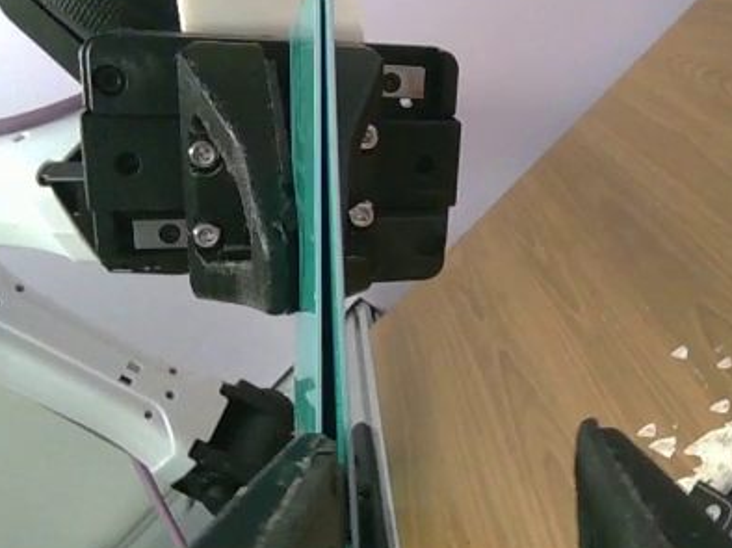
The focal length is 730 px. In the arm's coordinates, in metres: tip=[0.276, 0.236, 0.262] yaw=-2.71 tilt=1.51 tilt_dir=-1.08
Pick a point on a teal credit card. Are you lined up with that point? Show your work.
Teal credit card: pixel (320, 259)
Where the gripper would land if lowered straight down: below the image
Error right in the image ≈ -0.007 m
Error up in the image ≈ 0.031 m
Image right, in the arm's axes = (cos(yaw), sin(yaw)) = (cos(-2.71), sin(-2.71)) = (-0.908, -0.418)
Image up, in the arm's axes = (-sin(yaw), cos(yaw)) = (0.418, -0.908)
Move = error right × image right + error up × image up = -0.007 × (-0.908, -0.418) + 0.031 × (0.418, -0.908) = (0.019, -0.025) m
New position = tip + move = (0.276, 0.236) + (0.019, -0.025) = (0.295, 0.211) m
Length of the move = √(0.019² + (-0.025)²) = 0.031 m
Lined up (within 0.02 m)? 0.031 ≥ 0.02, so no
